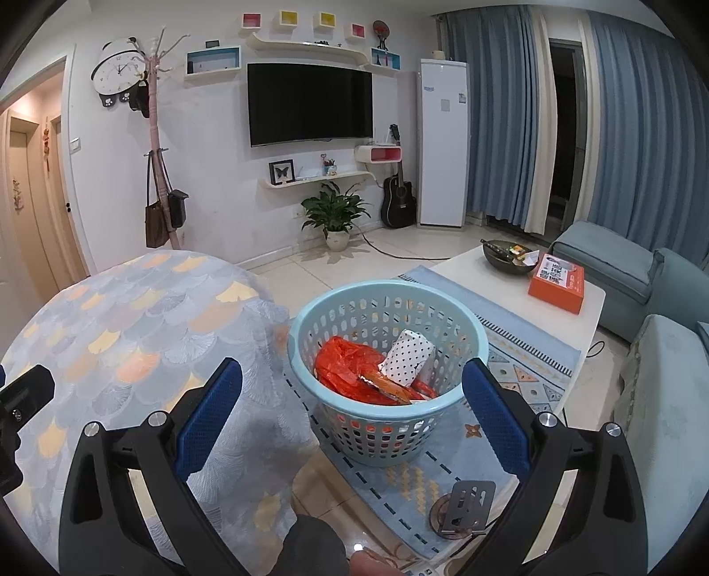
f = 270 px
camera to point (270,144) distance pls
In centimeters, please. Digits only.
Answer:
161
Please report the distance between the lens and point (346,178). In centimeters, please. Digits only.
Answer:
216
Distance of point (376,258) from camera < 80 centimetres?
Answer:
Nope.
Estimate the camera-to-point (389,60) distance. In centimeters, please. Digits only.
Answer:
182
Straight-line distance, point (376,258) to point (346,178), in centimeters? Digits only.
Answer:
74
